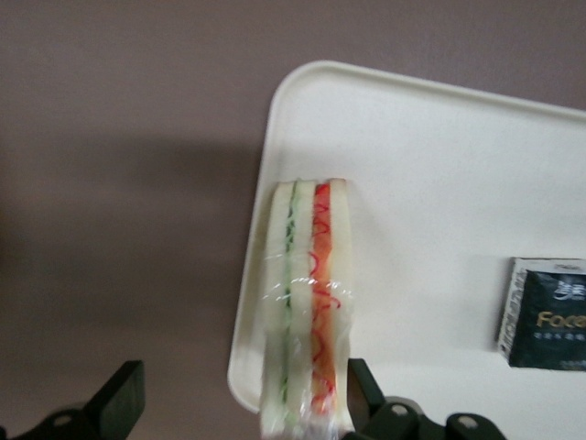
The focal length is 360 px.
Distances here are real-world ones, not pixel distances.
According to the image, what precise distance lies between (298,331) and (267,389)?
0.034 meters

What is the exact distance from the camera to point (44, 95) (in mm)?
247

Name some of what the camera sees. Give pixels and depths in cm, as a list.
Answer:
- sandwich (307, 321): 17.8 cm

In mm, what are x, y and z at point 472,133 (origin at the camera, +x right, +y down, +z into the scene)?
(117, -60, 234)

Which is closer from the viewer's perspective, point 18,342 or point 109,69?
point 109,69

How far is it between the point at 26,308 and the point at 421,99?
34.5cm

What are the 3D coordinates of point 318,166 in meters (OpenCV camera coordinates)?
(0.016, -0.040, 0.245)

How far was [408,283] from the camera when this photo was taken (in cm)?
26.2

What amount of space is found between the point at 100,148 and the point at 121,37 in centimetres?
7.6

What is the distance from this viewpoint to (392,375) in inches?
11.12

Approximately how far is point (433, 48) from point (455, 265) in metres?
0.148

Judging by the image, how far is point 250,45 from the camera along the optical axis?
22.9 cm

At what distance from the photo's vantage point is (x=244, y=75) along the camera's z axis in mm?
234

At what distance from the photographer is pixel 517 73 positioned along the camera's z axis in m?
0.223

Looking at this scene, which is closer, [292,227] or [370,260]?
[292,227]

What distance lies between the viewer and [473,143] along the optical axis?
23.5 cm

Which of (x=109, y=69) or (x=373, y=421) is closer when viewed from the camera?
(x=373, y=421)

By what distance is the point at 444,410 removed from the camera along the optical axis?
28.7 centimetres
